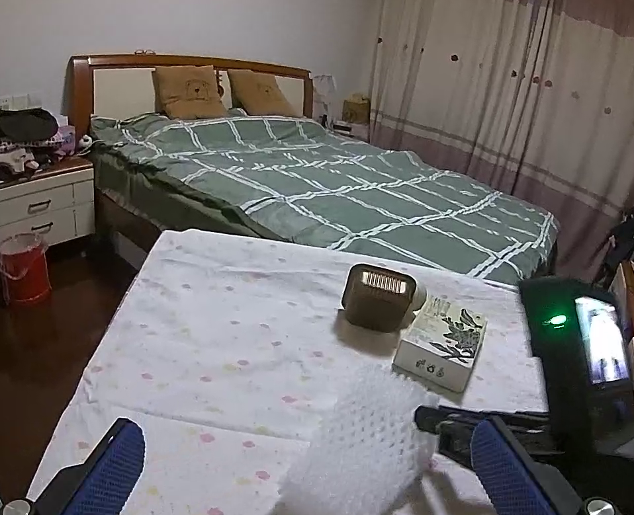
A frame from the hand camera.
In the depth comparison of the spot at (355, 448) and the spot at (472, 67), the closer one is the spot at (355, 448).
In this image, the depth of the spot at (344, 201) is roughly 1.5 m.
In camera coordinates, the spot at (515, 86) has a depth of 2.8 m.
The spot at (311, 268) appears at a camera distance of 0.5 m.
The spot at (335, 109) sits 3.6 m from the camera.
From the spot at (335, 109) to the spot at (344, 201) it is 2.5 m.
